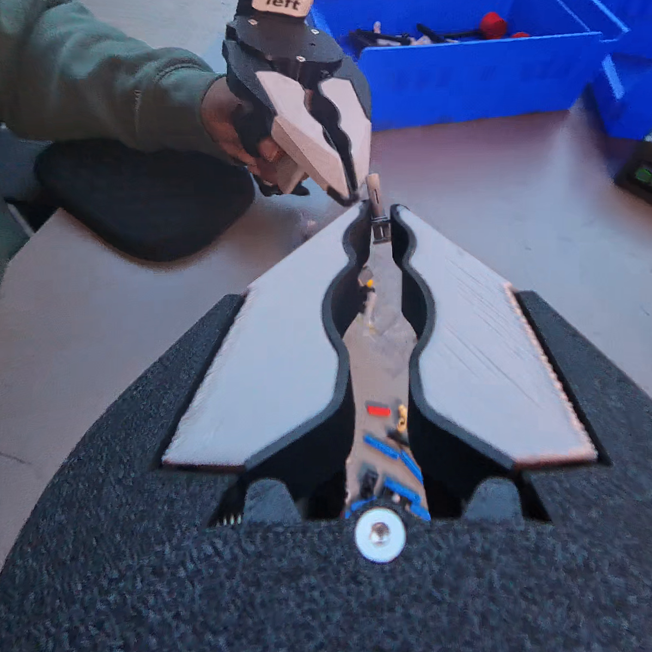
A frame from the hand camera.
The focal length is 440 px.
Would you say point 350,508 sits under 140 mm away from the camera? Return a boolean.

False

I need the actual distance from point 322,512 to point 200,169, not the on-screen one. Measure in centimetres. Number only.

29.2

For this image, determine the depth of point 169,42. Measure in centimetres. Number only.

166.5

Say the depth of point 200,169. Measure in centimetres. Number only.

39.1

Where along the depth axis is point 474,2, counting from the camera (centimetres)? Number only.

49.6

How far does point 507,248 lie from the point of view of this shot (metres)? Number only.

0.371

